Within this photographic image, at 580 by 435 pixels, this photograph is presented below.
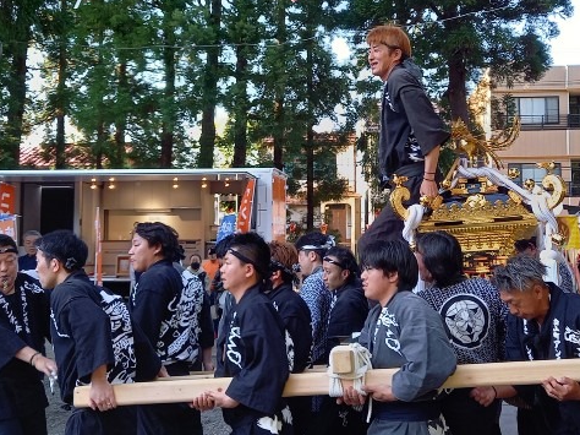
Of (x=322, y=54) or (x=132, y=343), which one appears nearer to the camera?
(x=132, y=343)

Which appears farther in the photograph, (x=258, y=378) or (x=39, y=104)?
(x=39, y=104)

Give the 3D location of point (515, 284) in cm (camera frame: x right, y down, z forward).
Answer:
(99, 29, 361)

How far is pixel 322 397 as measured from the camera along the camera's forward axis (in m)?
4.80

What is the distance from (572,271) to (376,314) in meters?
2.34

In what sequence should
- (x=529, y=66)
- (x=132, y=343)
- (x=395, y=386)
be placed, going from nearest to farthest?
(x=395, y=386)
(x=132, y=343)
(x=529, y=66)

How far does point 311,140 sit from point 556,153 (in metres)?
20.3

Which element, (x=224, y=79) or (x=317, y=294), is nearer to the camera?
(x=317, y=294)

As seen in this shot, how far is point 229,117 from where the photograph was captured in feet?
75.7

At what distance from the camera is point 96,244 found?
18.8m

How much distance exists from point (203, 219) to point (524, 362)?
15807mm

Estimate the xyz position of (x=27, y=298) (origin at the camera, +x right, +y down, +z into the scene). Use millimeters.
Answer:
(-1685, 515, 5355)

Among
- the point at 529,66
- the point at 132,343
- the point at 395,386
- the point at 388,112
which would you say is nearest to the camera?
the point at 395,386

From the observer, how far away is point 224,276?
386 cm

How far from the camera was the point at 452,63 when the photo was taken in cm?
1976

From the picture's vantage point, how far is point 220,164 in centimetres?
2773

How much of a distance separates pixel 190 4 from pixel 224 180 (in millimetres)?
6115

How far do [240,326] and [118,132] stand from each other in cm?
1978

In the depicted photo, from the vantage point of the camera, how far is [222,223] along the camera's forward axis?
17409 millimetres

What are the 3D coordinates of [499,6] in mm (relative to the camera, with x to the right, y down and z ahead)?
(5138, -5155, 19794)

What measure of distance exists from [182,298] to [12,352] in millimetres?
1271

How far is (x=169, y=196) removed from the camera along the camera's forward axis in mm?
19298

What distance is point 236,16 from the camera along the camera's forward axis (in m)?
21.6
